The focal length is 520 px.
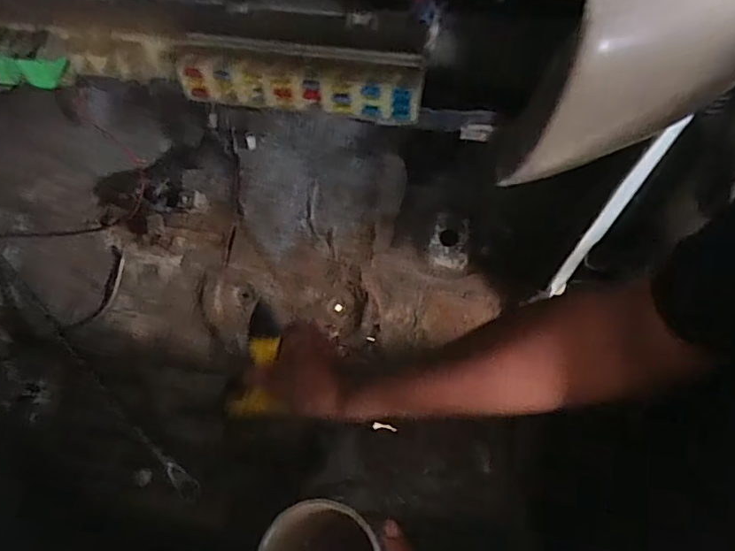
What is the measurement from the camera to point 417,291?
0.724m

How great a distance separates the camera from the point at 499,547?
21.87 inches

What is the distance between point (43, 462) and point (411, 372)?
0.451 metres

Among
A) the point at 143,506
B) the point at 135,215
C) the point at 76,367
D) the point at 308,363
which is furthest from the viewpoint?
the point at 135,215

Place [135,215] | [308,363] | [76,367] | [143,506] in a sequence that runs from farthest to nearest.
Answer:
[135,215]
[76,367]
[143,506]
[308,363]

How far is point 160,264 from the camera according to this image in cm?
74.9

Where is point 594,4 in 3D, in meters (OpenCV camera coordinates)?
(0.082, -0.098, 0.187)

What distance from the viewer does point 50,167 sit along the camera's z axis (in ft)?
2.625

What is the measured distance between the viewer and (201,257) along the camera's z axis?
753mm

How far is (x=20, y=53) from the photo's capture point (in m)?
0.302

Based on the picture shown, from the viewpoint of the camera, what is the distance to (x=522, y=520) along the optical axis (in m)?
0.573

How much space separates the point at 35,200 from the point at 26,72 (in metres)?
0.561

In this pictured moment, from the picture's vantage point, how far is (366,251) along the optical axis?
0.747 meters

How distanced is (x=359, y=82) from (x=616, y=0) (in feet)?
0.444

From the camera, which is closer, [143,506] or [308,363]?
[308,363]

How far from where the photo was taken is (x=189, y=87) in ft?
0.997

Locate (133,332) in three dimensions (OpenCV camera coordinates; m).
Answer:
(-0.321, 0.078, 0.714)

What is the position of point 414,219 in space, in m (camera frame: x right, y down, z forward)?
(0.069, -0.081, 0.753)

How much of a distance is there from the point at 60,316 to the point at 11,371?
9.7 centimetres

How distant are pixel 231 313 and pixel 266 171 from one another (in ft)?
0.698

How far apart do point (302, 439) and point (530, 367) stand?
0.341m

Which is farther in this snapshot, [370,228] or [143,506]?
[370,228]

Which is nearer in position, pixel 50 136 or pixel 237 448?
pixel 237 448
